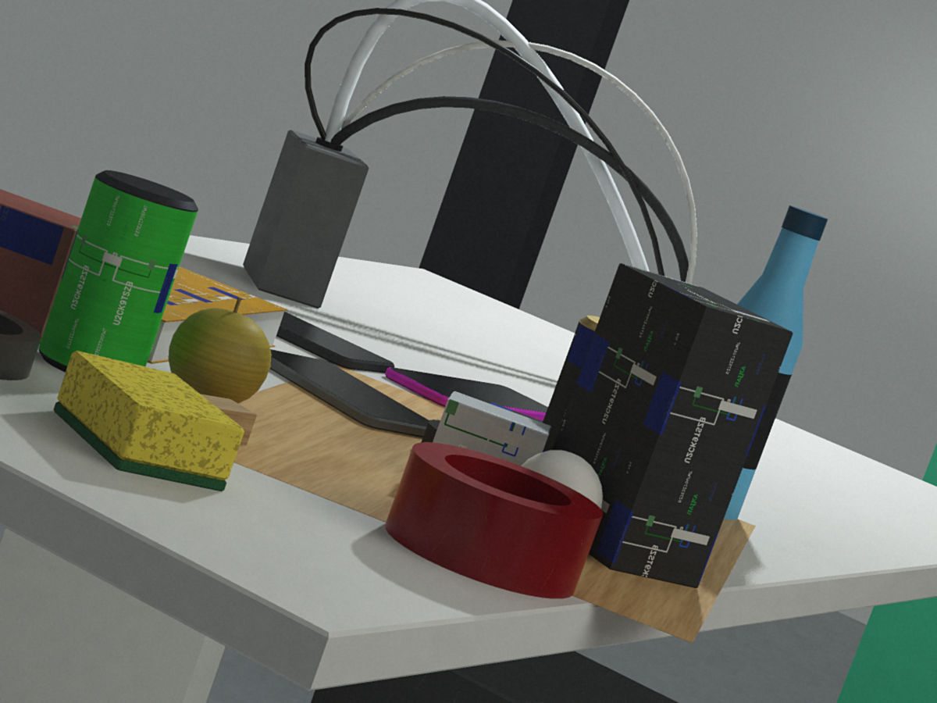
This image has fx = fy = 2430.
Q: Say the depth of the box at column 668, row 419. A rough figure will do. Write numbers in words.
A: one hundred forty-six centimetres
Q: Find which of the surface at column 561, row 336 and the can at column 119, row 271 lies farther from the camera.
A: the surface at column 561, row 336
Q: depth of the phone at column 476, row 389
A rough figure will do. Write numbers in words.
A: one hundred ninety-two centimetres
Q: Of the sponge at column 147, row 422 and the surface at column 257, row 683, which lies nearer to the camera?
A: the sponge at column 147, row 422
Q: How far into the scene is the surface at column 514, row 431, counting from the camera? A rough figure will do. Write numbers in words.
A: one hundred fifty-two centimetres
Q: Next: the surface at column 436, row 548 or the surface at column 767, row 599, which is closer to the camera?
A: the surface at column 436, row 548
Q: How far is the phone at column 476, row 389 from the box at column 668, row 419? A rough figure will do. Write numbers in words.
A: forty-seven centimetres
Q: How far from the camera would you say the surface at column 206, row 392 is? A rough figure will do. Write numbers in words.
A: one hundred fifty-two centimetres
